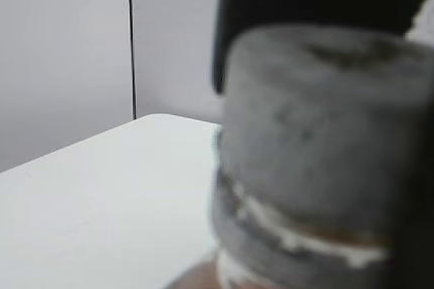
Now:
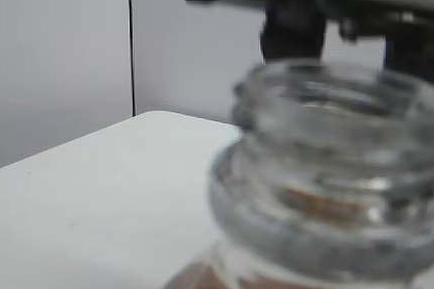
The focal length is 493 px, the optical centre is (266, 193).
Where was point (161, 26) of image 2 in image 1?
[161, 28]
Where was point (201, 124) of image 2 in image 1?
[202, 127]
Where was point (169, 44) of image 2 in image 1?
[170, 46]
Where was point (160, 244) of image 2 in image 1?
[159, 251]
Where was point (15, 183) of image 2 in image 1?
[14, 188]
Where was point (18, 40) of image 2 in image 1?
[18, 43]
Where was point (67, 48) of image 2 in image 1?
[68, 51]
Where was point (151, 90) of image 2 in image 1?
[151, 92]
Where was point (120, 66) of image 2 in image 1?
[120, 68]
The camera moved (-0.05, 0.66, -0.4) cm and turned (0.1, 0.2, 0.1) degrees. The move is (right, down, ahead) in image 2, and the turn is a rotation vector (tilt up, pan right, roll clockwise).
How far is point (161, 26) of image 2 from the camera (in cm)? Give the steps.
In image 1: (161, 28)
Lens distortion: small
With the camera's turn undone = (161, 28) rotated by (-0.1, -0.2, -0.1) degrees = (159, 29)
Parallax in y = 29 - 26 = 3 px, too small to triangulate
Estimated depth: about 76.2 cm
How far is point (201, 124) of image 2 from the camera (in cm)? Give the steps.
In image 1: (202, 127)
Lens distortion: small
With the camera's turn undone = (202, 127) rotated by (-0.1, -0.2, -0.1) degrees = (200, 128)
Parallax in y = 128 - 124 = 4 px, too small to triangulate
Estimated depth: about 73.2 cm
